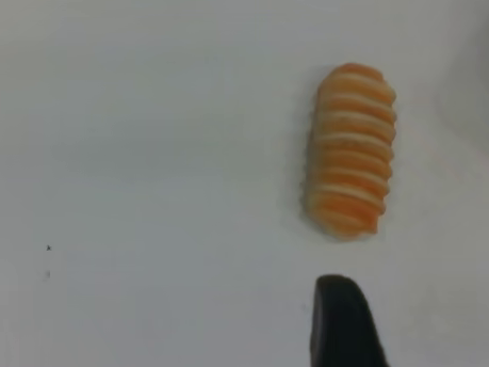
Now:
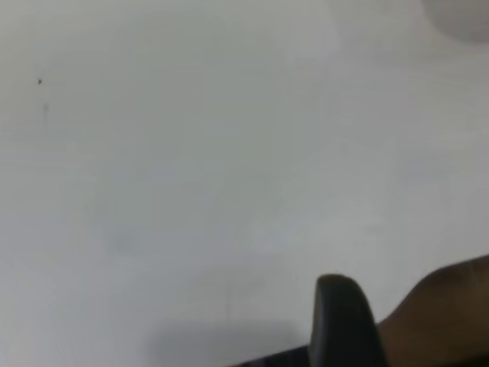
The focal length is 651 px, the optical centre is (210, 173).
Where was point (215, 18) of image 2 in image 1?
[228, 226]
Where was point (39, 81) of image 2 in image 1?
[48, 245]
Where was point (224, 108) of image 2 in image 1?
[218, 313]
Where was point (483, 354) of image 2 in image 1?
out of view
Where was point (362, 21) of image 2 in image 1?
[363, 263]
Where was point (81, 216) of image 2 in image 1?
out of view
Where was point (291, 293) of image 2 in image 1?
out of view
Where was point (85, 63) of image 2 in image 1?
[97, 238]
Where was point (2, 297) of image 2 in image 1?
out of view
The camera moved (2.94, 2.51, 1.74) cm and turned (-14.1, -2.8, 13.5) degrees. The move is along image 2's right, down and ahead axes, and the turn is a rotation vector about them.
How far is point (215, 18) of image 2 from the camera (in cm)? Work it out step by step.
Same point in image 1: (228, 226)
Lens distortion: small
Corrected for the turn = (228, 226) rotated by (14.1, 2.8, -13.5) degrees = (253, 56)
Disparity in x = 253 − 215 = 38 px
Pixels from centre = 253 − 210 = 43 px
Depth = (focal length × move right − pixels from centre × move ahead) ÷ disparity = (651 × 2.94 − 43 × 1.74) ÷ 38 = (1913.94 − 74.82) ÷ 38 = 1839.12 ÷ 38 = 48.4 cm
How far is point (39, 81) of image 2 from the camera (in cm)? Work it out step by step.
Same point in image 1: (48, 245)
Lens distortion: small
Corrected for the turn = (48, 245) rotated by (14.1, 2.8, -13.5) degrees = (84, 117)
Disparity in x = 84 − 39 = 45 px
Pixels from centre = 84 − 210 = -126 px
Depth = (focal length × move right − pixels from centre × move ahead) ÷ disparity = (651 × 2.94 − (-126) × 1.74) ÷ 45 = (1913.94 − (-219.24)) ÷ 45 = 2133.18 ÷ 45 = 47.4 cm
